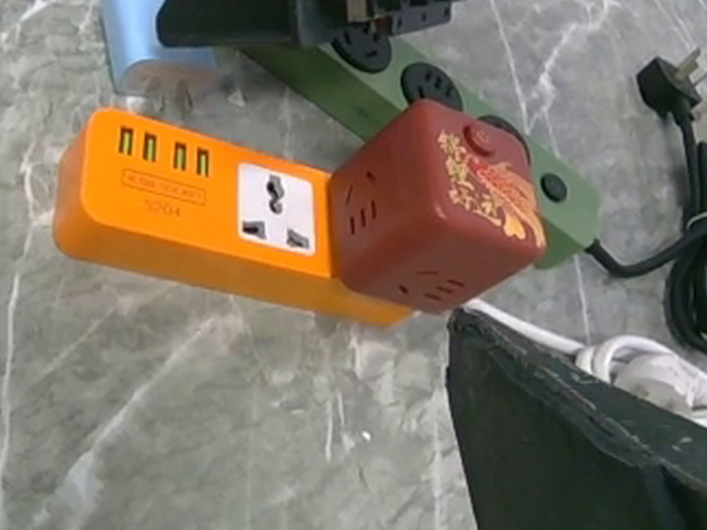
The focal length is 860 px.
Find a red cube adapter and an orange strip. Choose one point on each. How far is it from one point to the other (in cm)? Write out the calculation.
Red cube adapter: at (438, 206), depth ≈ 29.0 cm
Orange strip: at (193, 206), depth ≈ 31.6 cm
Difference in the image plane ≈ 8.4 cm
Depth difference = 31.6 − 29.0 = 2.6 cm
Straight-line distance = √(difference in the image plane² + depth difference²) = √(8.4² + 2.6²) = 8.8 cm
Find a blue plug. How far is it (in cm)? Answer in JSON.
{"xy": [145, 42], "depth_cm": 34.8}
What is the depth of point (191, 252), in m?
0.313
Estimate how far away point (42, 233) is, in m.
0.316
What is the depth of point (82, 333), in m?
0.307
